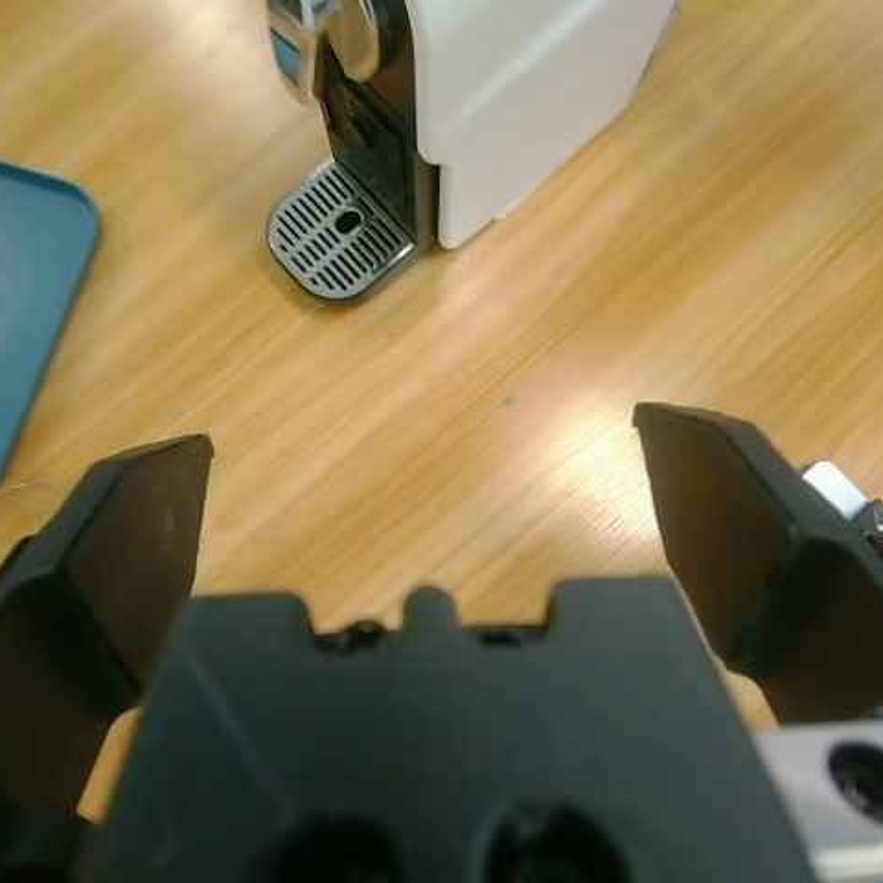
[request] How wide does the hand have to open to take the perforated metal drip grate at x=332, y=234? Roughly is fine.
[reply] 8 cm
